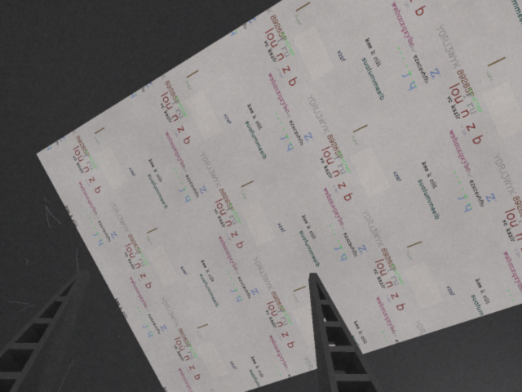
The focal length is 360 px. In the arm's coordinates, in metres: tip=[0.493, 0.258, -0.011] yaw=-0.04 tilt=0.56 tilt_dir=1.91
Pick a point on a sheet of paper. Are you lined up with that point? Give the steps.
Sheet of paper: at (307, 184)
Spot straight below the gripper: (251, 219)
Error right in the picture ≈ 0.033 m
Error up in the picture ≈ 0.024 m
Picture right, in the arm's axes = (cos(yaw), sin(yaw)) = (cos(-0.04), sin(-0.04)) = (0.999, -0.040)
Picture up, in the arm's axes = (-sin(yaw), cos(yaw)) = (0.040, 0.999)
Move = error right × picture right + error up × picture up = 0.033 × (0.999, -0.040) + 0.024 × (0.040, 0.999) = (0.034, 0.023) m
Target = tip + move = (0.493, 0.258) + (0.034, 0.023) = (0.527, 0.281) m
Length of the move = √(0.034² + 0.023²) = 0.041 m
Lined up (within 0.02 m)? 0.041 ≥ 0.02, so no
